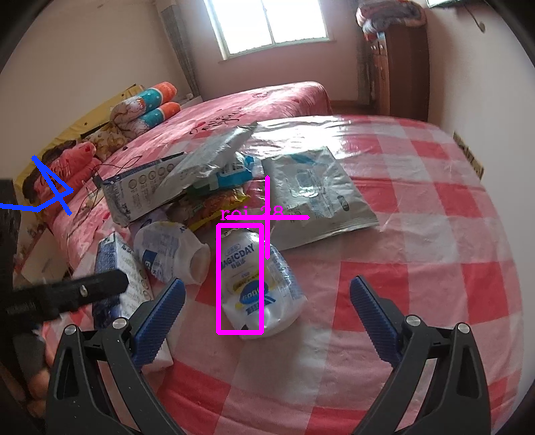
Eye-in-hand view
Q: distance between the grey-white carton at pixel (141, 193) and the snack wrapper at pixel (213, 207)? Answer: 10.3 cm
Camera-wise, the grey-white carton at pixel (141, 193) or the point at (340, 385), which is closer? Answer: the point at (340, 385)
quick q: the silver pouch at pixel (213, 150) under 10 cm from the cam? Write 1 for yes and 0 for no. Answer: 0
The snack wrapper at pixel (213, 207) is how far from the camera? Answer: 18.3 cm
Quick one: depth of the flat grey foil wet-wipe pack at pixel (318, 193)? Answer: 18.6 cm
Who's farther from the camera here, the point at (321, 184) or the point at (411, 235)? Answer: the point at (321, 184)
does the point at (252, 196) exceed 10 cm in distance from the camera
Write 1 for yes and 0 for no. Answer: 1
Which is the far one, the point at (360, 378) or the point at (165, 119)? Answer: the point at (165, 119)
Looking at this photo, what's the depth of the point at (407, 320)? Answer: 6.2 cm
